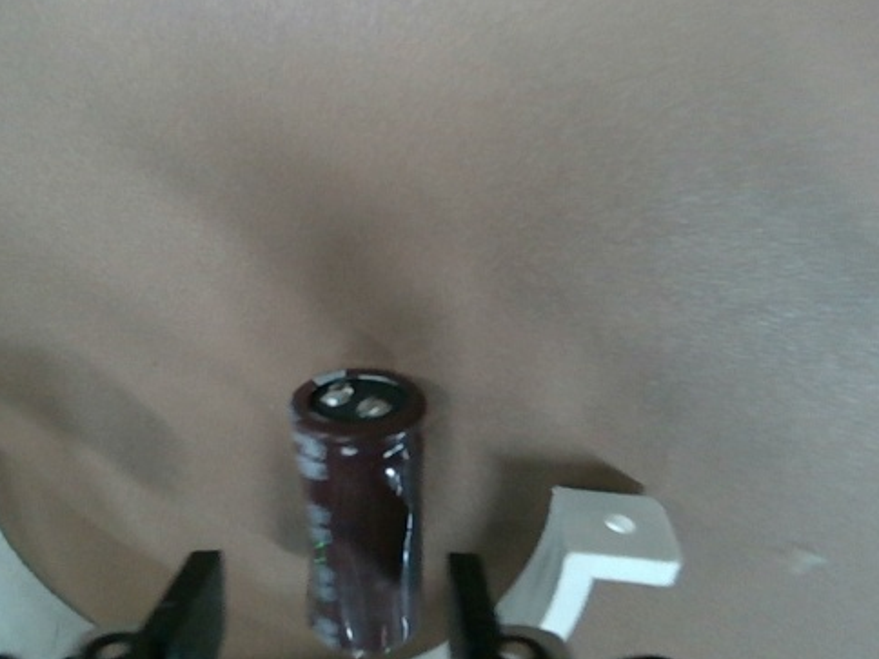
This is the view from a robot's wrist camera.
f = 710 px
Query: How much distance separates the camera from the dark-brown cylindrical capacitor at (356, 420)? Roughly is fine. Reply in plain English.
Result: It's roughly 148 millimetres from the lens.
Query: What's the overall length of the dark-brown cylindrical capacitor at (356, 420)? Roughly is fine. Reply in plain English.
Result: About 67 millimetres.
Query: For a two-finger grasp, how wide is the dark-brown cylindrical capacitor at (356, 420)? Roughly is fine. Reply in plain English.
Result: That'd be about 25 millimetres.
